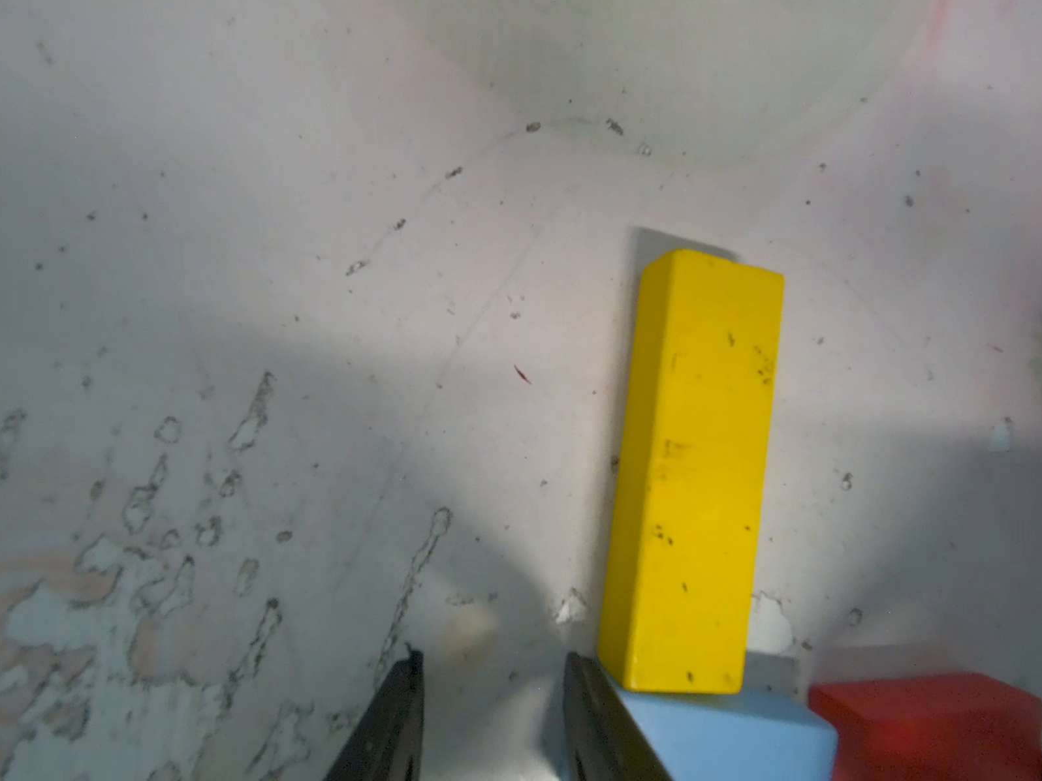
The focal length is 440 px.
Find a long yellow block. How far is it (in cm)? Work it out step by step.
Location: (711, 303)
Edge pixels: (620, 465), (762, 482)
Size in pixels = sqrt((762 - 620)^2 + (482 - 465)^2) = 143 px
True size ≈ 3.2 cm
Distance from the camera = focal length * true size / size in pixels = 440 * 3.2 / 143 = 9.8 cm
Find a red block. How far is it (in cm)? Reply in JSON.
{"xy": [946, 727], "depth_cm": 10.2}
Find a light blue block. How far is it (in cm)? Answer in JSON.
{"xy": [750, 736], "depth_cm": 9.7}
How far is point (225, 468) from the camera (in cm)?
9.0
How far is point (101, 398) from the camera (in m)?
0.085
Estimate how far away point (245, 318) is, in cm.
9.0
